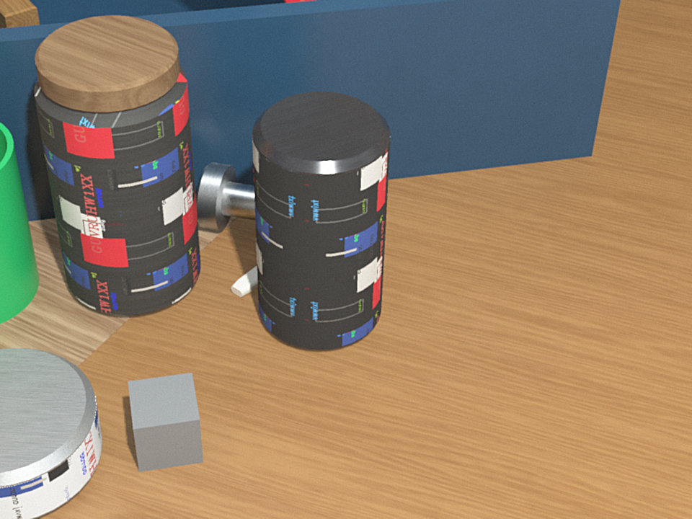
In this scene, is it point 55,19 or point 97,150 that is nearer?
point 97,150

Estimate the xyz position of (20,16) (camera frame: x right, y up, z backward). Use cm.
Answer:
(-22.4, 16.7, -85.1)

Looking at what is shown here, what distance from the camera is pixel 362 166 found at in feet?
1.870

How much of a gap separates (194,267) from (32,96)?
0.416 ft

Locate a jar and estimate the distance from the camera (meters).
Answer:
(120, 162), 0.589 meters

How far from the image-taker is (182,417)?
568 mm

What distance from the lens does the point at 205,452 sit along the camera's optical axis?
0.592m

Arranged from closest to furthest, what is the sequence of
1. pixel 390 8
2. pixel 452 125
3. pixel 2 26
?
pixel 390 8 < pixel 452 125 < pixel 2 26

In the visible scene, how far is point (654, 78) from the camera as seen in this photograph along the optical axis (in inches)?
33.44

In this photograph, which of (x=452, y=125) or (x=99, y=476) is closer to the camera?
(x=99, y=476)

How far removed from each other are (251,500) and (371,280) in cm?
12.7

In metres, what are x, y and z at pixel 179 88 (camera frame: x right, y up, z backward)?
(-0.080, 0.083, -0.598)

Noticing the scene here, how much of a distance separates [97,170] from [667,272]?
0.322 metres

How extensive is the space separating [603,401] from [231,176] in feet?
0.808

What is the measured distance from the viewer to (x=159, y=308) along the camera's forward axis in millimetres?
657

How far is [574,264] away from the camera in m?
0.701

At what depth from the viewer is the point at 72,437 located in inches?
21.74

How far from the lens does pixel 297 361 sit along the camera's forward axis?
0.639 metres
